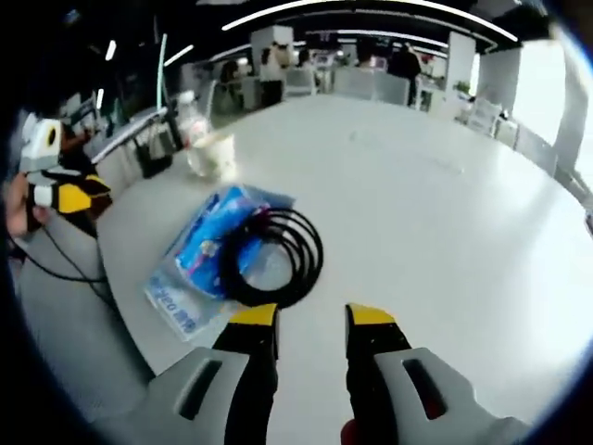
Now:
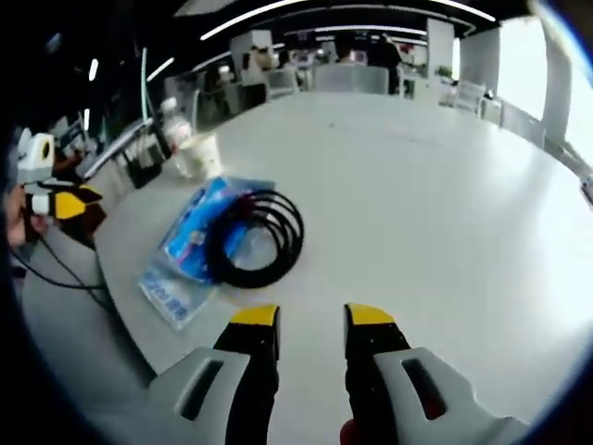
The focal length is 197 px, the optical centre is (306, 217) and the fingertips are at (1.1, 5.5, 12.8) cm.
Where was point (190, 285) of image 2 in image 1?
[201, 298]
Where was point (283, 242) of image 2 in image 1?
[299, 263]
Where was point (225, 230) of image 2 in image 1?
[240, 243]
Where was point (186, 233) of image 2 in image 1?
[198, 242]
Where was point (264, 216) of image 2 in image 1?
[280, 233]
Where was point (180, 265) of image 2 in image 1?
[190, 277]
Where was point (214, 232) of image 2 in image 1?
[228, 245]
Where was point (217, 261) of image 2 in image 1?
[230, 276]
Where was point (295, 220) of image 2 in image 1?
[313, 242]
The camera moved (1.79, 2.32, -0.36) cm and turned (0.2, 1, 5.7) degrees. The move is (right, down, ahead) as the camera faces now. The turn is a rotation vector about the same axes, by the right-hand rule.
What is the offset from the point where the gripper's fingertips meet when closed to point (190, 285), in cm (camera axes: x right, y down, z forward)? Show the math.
In image 1: (201, 298)
Lens distortion: too large to triangulate
Estimated depth ≈ 17.3 cm
Right of the camera ≈ -12.2 cm
Down from the camera ≈ 7.2 cm
Offset = (right, down, depth) - fingertips = (-12.2, 7.2, 17.3) - (1.1, 5.5, 12.8) = (-13.3, 1.7, 4.5) cm
Between the fingers? no
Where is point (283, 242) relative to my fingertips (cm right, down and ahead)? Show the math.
In image 1: (299, 263)
Lens distortion: small
Corrected for the turn = (299, 263) rotated by (-0.2, -1, -5.7) degrees = (300, 264)
Shift in y = 264 - 242 = 22 px
Pixels from centre = 264 - 217 = 47 px
Depth = (focal length * move down - pixels from centre * move ahead) / shift = (197 * 2.32 - 47 * (-0.36)) / 22 = (457.04 - (-16.92)) / 22 = 473.96 / 22 = 21.5 cm
Right of the camera = (x - centre x) * depth / focal length = (283 - 306) * 21.5 / 197 = -2.5 cm
Down from the camera = (y - centre y) * depth / focal length = (242 - 217) * 21.5 / 197 = 2.7 cm
Offset = (right, down, depth) - fingertips = (-2.5, 2.7, 21.5) - (1.1, 5.5, 12.8) = (-3.6, -2.8, 8.7) cm
Between the fingers? no
